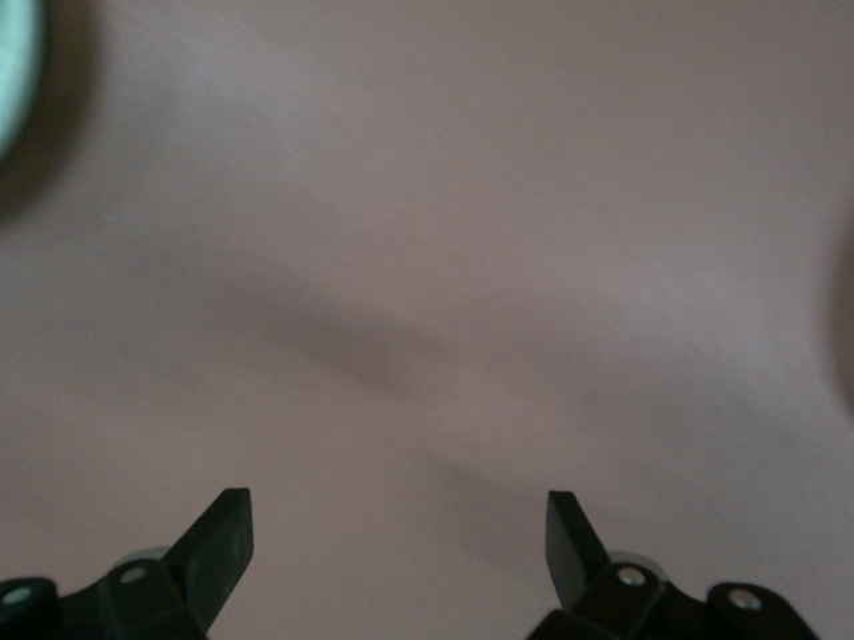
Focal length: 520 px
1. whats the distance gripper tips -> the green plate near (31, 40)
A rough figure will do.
228 mm.
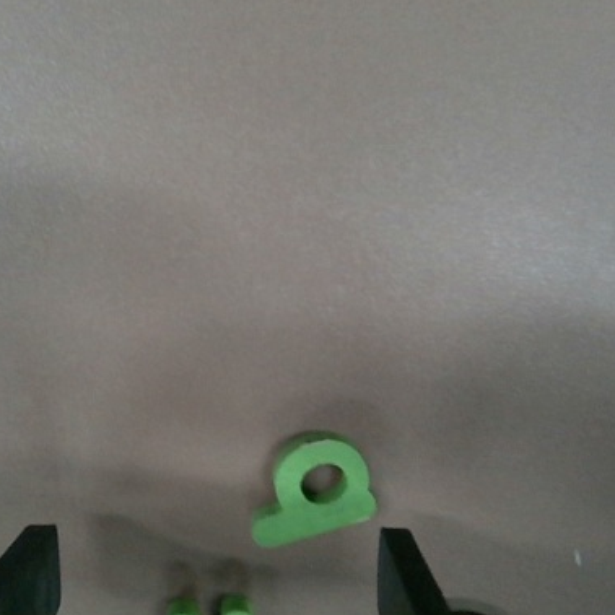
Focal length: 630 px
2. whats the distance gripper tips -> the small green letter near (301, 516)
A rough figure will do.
27 mm.
